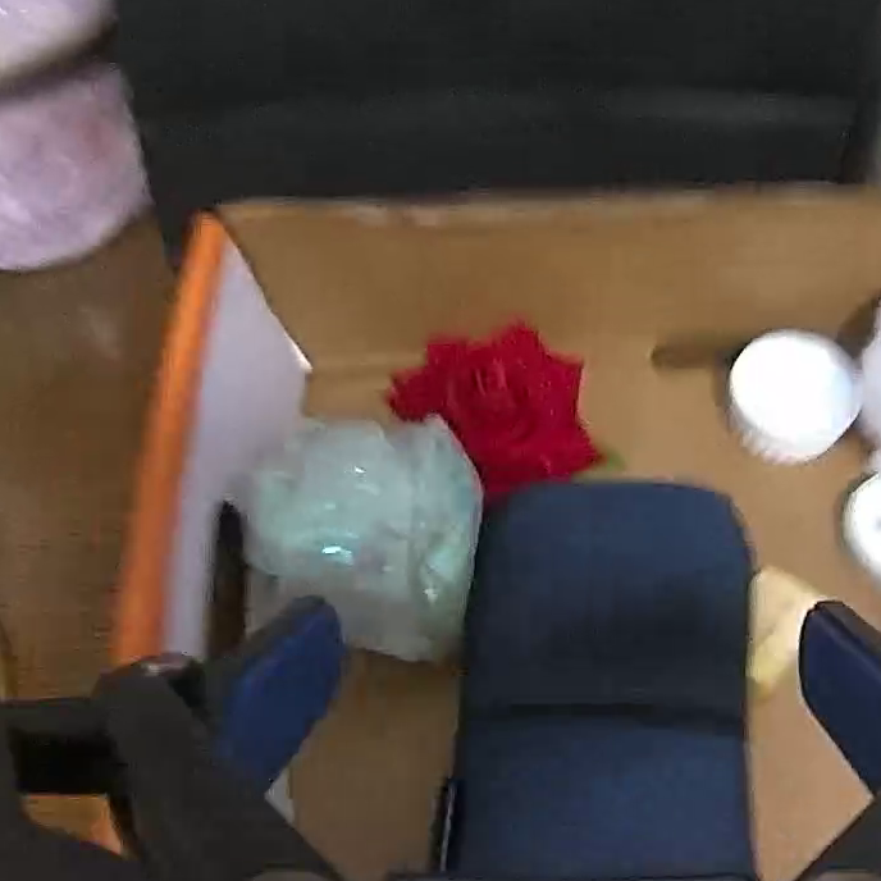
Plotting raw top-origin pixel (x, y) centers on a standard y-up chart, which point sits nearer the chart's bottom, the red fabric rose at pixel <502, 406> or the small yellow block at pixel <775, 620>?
the red fabric rose
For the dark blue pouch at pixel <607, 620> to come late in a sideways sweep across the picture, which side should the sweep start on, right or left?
left
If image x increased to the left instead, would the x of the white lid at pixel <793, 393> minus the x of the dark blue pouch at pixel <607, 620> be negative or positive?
negative
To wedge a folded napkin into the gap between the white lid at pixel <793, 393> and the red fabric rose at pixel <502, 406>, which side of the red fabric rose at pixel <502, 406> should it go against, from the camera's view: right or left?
right
